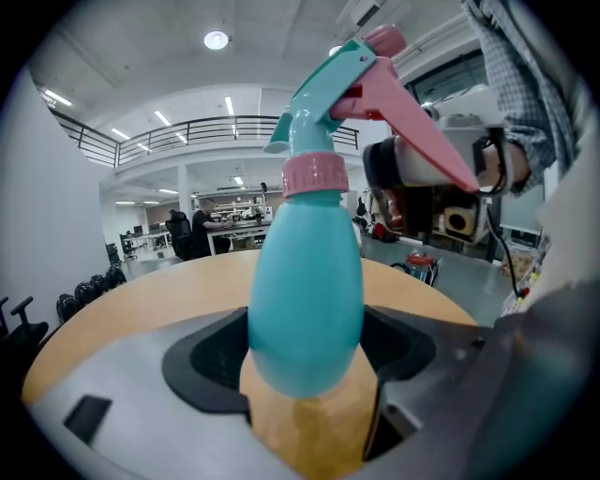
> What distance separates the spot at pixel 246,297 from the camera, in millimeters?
281
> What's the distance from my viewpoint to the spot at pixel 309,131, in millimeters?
63
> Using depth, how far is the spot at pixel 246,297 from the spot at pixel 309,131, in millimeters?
310
